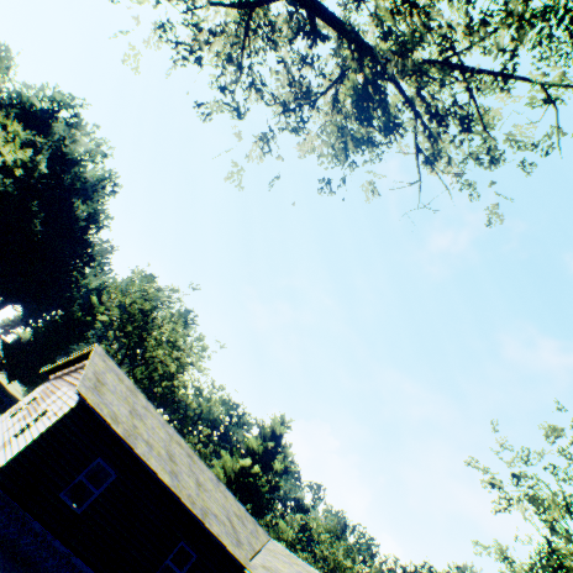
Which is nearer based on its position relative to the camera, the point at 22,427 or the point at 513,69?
the point at 513,69

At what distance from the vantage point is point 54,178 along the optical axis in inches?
2604

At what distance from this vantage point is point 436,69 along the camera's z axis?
10.4 metres

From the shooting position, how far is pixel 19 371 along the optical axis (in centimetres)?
7084

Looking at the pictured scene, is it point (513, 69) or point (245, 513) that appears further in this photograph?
point (245, 513)

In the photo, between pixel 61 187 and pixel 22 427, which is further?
pixel 61 187

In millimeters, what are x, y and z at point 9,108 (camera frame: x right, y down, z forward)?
(-44185, -28623, 64232)

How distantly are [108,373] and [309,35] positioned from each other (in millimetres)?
15719

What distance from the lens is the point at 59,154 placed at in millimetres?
67683

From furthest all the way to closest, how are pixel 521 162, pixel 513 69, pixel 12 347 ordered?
pixel 12 347
pixel 521 162
pixel 513 69

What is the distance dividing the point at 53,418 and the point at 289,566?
1316 centimetres

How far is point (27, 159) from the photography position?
5221cm

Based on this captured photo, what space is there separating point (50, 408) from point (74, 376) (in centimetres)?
310

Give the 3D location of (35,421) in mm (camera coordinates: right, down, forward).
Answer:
(-10160, 5462, 16680)

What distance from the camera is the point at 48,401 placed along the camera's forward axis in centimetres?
1793

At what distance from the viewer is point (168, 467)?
54.3 ft

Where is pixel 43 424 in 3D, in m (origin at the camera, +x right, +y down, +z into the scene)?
(-8.84, 5.01, 15.02)

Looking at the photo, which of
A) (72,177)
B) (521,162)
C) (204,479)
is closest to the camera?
(521,162)

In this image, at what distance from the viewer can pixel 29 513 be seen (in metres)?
13.8

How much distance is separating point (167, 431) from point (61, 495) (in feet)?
20.3

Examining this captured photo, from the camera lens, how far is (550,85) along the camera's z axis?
36.1 ft

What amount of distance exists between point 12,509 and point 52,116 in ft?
229

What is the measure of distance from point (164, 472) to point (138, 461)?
1121mm
